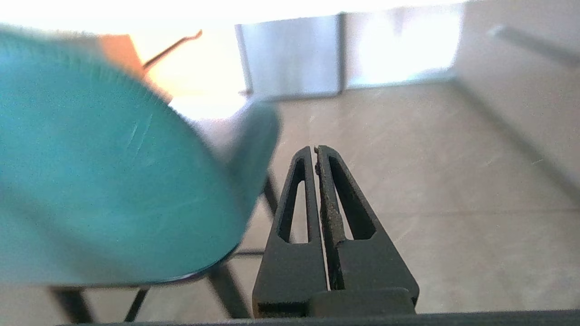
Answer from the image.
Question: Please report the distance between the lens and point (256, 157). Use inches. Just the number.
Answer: 17.7

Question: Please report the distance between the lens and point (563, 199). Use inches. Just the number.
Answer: 42.7

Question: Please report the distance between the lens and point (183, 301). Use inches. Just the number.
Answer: 35.8

